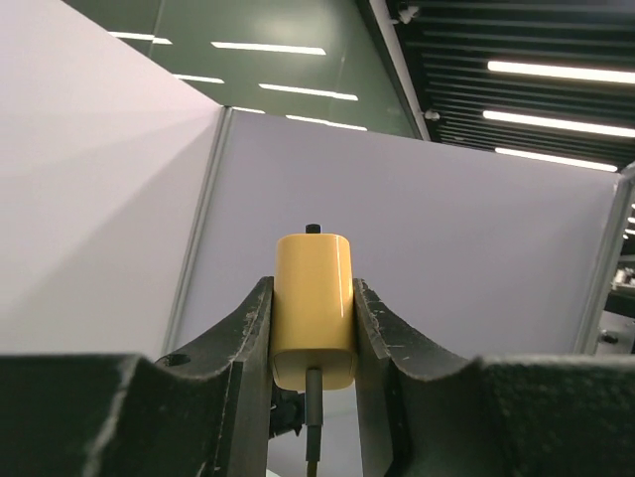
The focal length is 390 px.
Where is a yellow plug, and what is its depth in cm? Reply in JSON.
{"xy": [313, 308], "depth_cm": 11.3}
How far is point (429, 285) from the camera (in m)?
0.928
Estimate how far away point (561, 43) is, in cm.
216.1
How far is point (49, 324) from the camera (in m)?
0.818
